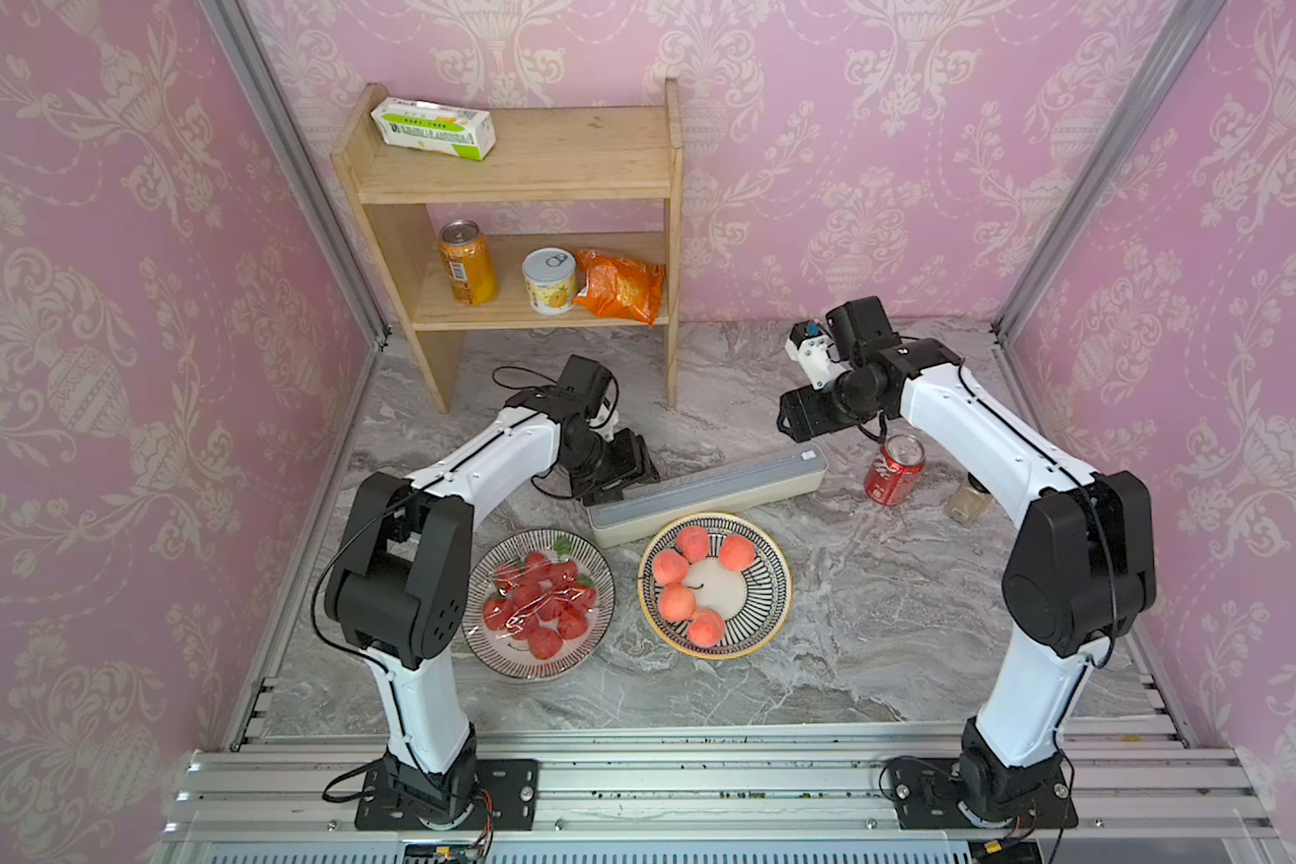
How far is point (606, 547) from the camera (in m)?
0.941
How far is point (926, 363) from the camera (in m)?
0.651
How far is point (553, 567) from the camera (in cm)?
89.4
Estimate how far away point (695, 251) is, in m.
1.137
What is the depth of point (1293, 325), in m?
0.716
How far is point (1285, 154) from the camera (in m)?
0.724
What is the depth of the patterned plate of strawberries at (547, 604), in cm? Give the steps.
Opposite edges: (536, 679), (558, 529)
Real size ≈ 19.6 cm
Size in the image = √((558 - 536)² + (679 - 529)²) = 152 px
Focal length ≈ 660 px
Distance = focal length × real size / size in the image = 660 × 19.6 / 152 = 85.1 cm
